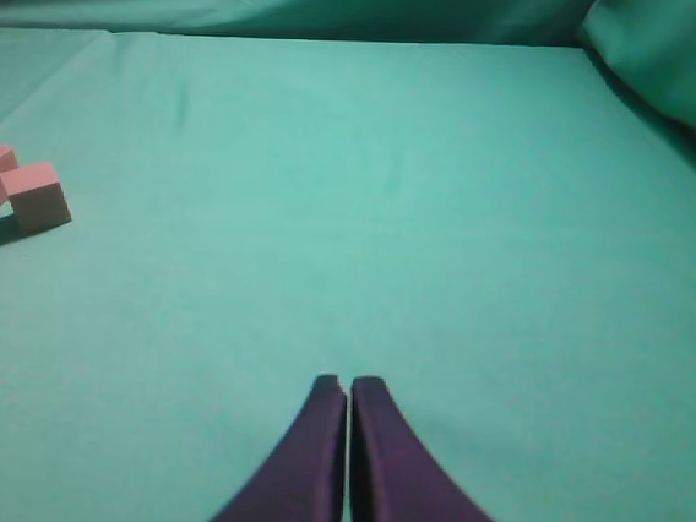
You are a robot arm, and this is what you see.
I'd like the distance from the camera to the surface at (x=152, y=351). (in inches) 11.5
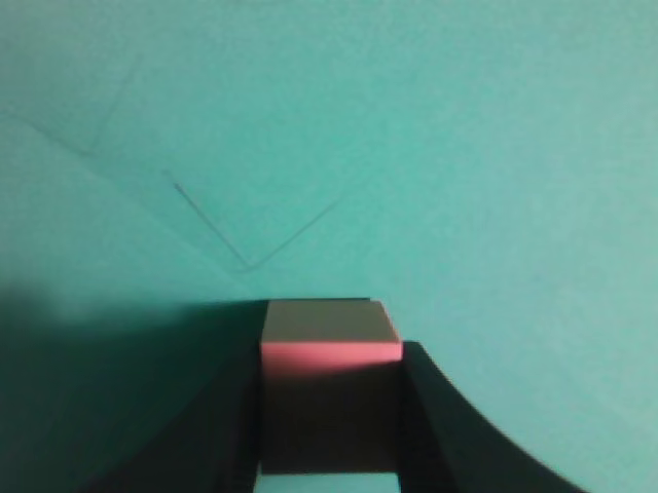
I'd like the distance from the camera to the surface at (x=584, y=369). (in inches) 6.0
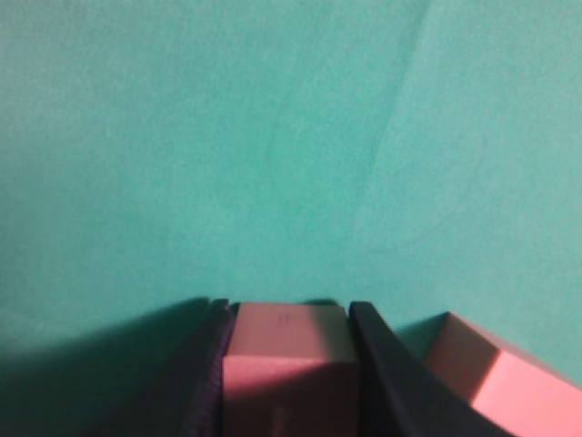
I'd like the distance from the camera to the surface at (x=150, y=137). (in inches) 4.9
